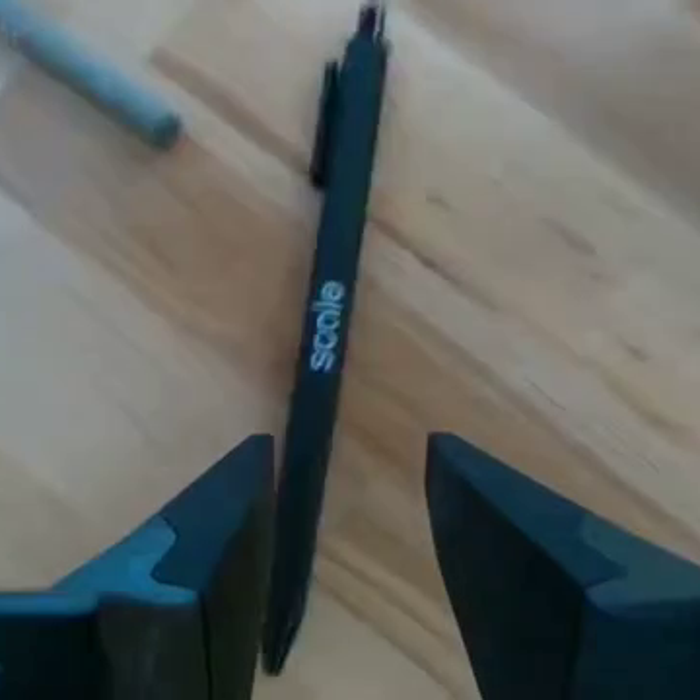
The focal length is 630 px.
Question: how much sideways and how much vertical for the gripper to target the grey crayon located at (49, 47)
Answer: 6.6 cm to the left and 7.0 cm up should do it.

Question: Give the two-axis move, ignoring depth, that centers the gripper on the black pen located at (345, 152).
Answer: 0.1 cm to the left and 4.8 cm up in the tool frame.

Question: Does the TCP fall short of the grey crayon located at (49, 47) after 4 cm along its heading?
Answer: Yes.

